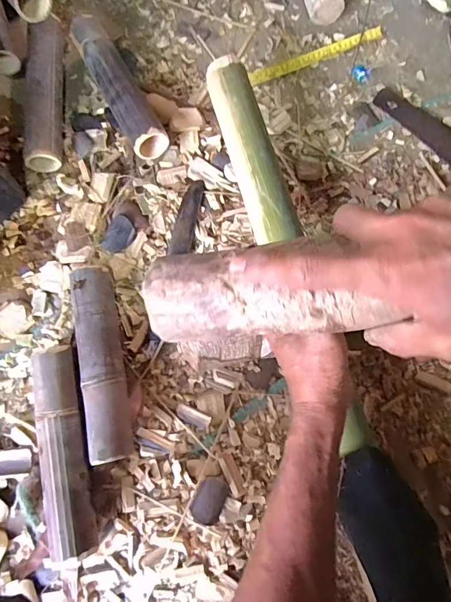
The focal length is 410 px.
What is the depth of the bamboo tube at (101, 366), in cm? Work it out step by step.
Endpoints: (89, 267), (112, 461)
Physical size ≈ 27.2 cm
Apparent size = sqrt((112 - 89)^2 + (461 - 267)^2) = 195 px
Depth = focal length * physical size / apparent size = 410 * 27.2 / 195 = 57.2 cm
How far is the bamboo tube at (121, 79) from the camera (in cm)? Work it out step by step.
Endpoints: (75, 16), (158, 158)
Physical size ≈ 26.4 cm
Apparent size = sqrt((158 - 75)^2 + (158 - 16)^2) = 164 px
Depth = focal length * physical size / apparent size = 410 * 26.4 / 164 = 66.0 cm
